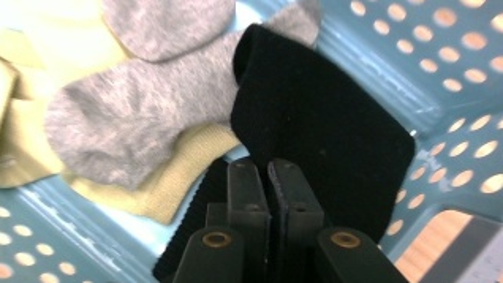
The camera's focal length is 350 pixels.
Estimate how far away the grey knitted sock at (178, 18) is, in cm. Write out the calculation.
Physical size ≈ 6.6 cm
Opposite edges: (105, 18), (231, 18)
Size in pixels = 231 - 105 = 126 px
Distance from the camera = focal length × physical size / size in pixels = 350 × 6.6 / 126 = 18.3 cm
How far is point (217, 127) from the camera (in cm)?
18.1
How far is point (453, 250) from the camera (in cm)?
11.7
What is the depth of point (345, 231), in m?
0.075
